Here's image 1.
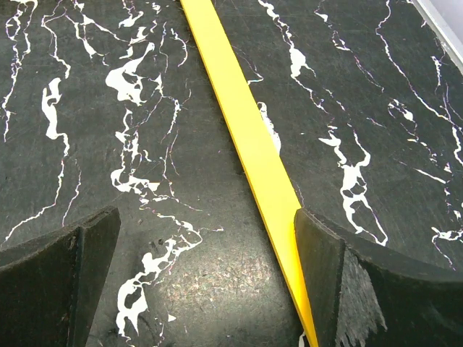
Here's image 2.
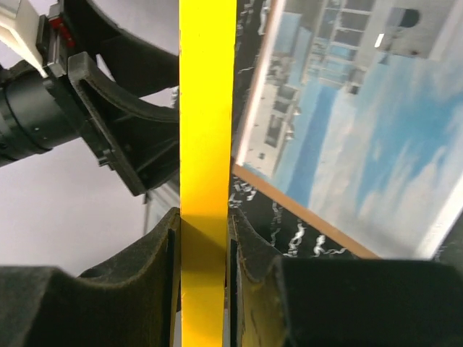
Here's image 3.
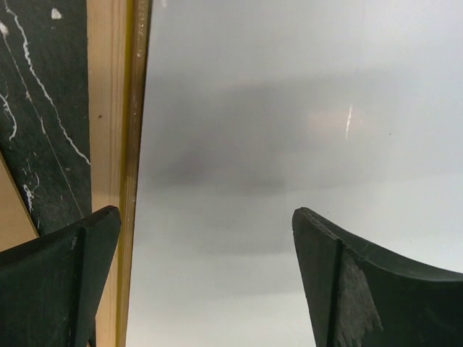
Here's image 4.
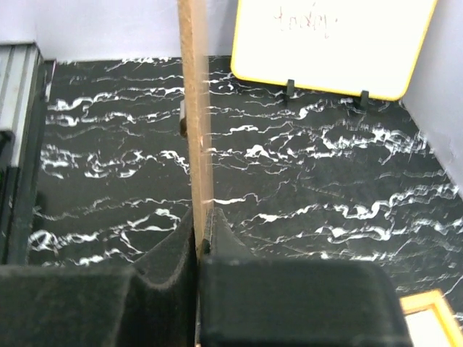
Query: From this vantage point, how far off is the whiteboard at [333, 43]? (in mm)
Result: 593 mm
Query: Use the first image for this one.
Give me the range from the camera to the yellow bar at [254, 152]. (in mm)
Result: 177 mm
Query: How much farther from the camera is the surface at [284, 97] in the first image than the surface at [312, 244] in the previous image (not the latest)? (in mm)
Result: 97 mm
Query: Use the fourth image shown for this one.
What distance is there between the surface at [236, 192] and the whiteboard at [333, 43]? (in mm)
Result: 342 mm
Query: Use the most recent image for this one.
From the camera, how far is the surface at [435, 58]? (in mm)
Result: 595 mm
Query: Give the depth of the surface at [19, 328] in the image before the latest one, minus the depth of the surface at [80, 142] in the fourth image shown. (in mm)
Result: -443 mm
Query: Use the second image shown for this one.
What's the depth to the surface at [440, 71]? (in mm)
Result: 301 mm
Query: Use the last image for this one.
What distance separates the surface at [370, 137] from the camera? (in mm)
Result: 606 mm
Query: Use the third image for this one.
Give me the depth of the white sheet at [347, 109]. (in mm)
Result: 154 mm
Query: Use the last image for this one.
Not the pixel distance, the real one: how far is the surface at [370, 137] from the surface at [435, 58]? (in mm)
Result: 189 mm
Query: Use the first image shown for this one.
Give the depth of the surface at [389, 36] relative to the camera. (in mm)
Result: 243 mm
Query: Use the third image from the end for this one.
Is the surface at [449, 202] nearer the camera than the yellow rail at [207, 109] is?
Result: no
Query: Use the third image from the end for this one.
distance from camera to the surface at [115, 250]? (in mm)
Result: 808 mm
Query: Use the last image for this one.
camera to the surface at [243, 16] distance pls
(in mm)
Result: 574 mm
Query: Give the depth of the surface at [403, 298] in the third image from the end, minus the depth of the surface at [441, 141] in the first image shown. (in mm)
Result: -173 mm
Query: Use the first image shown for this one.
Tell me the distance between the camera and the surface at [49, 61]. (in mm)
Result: 231 mm
